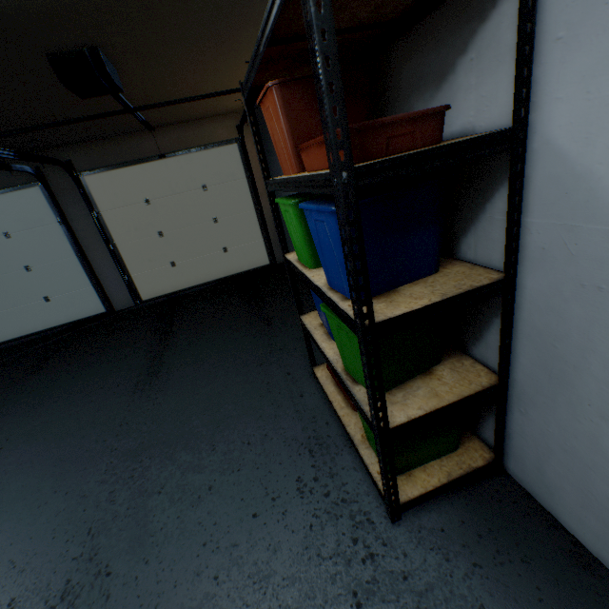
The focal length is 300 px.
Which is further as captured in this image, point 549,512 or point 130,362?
point 130,362

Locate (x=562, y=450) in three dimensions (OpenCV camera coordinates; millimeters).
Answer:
(963, 544, 1135)

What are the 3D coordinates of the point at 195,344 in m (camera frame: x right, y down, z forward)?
(-1.22, 0.45, 3.42)

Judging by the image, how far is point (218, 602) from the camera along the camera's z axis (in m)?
1.26

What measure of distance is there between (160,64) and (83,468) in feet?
9.97

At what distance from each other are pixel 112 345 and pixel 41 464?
1.87m

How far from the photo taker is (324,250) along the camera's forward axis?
3.99 ft

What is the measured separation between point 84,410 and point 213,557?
2.04m

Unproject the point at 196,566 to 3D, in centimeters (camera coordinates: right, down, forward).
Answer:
(-50, 120, 140)

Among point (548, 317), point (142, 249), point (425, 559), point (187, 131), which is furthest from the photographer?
point (142, 249)

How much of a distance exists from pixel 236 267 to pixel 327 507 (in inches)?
178

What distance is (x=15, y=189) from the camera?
14.0 ft

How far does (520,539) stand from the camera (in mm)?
1235

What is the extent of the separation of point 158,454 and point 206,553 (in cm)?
83

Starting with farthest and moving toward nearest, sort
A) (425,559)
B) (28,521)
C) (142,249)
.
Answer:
1. (142,249)
2. (28,521)
3. (425,559)

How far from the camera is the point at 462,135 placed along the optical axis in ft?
3.70

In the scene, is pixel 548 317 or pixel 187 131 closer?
pixel 548 317

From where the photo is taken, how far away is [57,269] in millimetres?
4727

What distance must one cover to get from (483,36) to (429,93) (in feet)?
0.92

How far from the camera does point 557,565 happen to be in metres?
1.14

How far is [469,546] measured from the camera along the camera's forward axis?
125 cm

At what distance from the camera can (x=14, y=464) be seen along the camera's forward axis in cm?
228

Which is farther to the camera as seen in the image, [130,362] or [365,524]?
[130,362]
